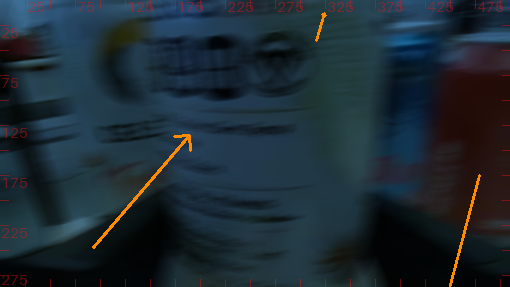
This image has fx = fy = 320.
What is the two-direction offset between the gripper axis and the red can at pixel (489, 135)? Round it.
Just 5 inches to the right and 0 inches up.
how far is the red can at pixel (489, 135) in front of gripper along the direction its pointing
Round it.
Around 3 inches to go.
